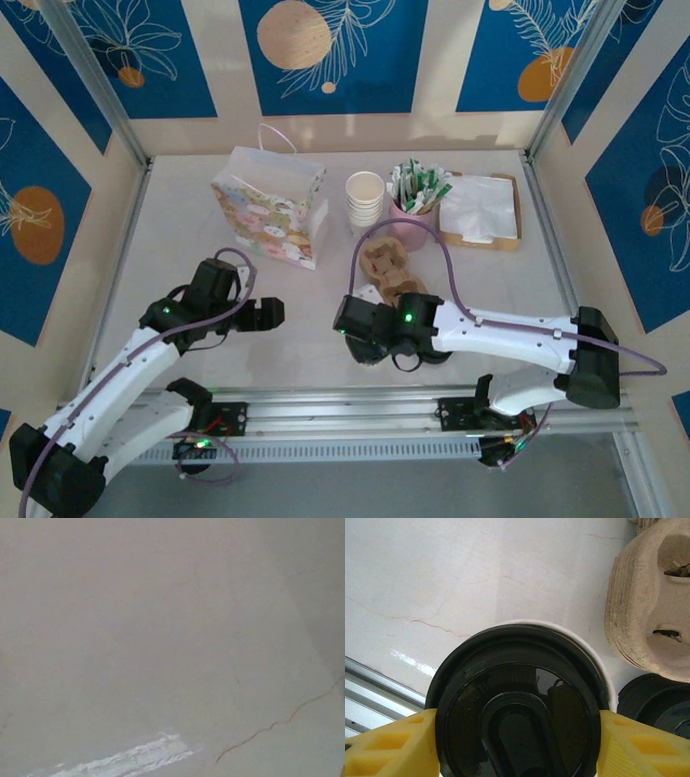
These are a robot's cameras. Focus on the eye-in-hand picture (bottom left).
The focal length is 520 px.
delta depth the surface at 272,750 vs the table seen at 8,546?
My estimate is 8.0 centimetres.
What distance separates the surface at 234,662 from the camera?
About 26.0 centimetres.
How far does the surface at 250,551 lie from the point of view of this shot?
It's about 26.0 centimetres away.
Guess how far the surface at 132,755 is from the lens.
Depth: 23.3 centimetres.
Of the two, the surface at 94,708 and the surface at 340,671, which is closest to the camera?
The nearer one is the surface at 94,708.
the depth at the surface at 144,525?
The camera is 22.8 centimetres from the surface at 144,525.
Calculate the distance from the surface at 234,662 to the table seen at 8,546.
The distance is about 12.3 centimetres.
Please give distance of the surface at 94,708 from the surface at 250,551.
About 11.0 centimetres.
